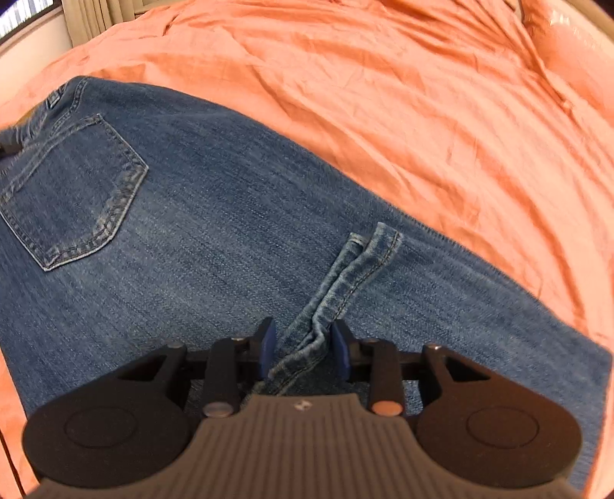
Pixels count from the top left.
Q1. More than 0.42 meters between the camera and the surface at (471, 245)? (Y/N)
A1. N.

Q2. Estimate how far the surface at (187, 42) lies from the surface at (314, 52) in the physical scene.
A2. 0.183 meters.

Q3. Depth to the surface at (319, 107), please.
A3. 0.230 meters.

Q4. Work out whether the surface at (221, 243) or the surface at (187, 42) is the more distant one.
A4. The surface at (187, 42).

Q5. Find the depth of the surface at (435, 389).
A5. 0.065 meters.

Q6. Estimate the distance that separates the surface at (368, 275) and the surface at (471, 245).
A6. 0.090 meters.

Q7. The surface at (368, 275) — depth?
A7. 0.162 meters.

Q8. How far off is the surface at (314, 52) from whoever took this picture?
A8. 0.305 meters.

